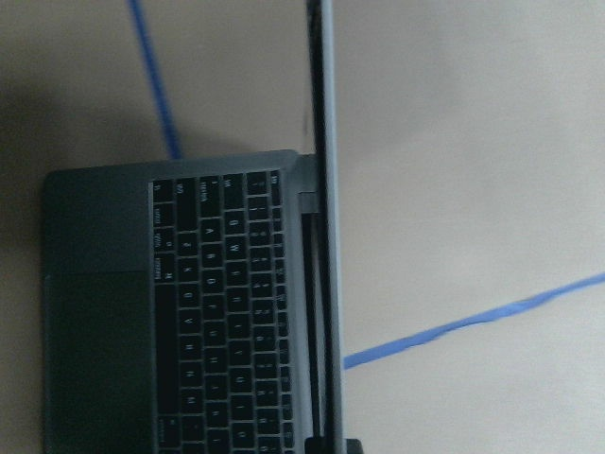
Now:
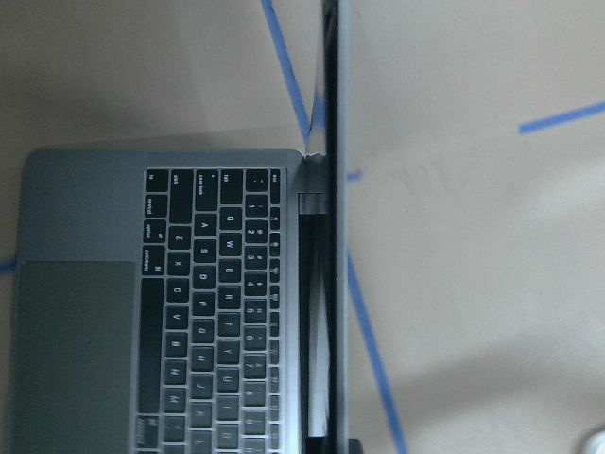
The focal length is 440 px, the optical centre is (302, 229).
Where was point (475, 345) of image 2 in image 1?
out of view
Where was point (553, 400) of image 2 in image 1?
out of view
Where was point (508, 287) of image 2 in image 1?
out of view
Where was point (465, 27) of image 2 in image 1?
out of view
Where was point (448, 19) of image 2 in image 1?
out of view
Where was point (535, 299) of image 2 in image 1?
out of view
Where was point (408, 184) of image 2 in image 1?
out of view
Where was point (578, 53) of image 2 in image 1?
out of view
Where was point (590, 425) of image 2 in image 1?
out of view
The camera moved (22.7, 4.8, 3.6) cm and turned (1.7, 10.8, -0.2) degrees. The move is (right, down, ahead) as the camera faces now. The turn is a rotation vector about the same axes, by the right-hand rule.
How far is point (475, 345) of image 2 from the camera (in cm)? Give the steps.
Same point in image 1: out of view, so can't triangulate
Depth ≈ 38.8 cm
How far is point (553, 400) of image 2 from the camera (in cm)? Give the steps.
Same point in image 1: out of view, so can't triangulate
Depth ≈ 39.6 cm
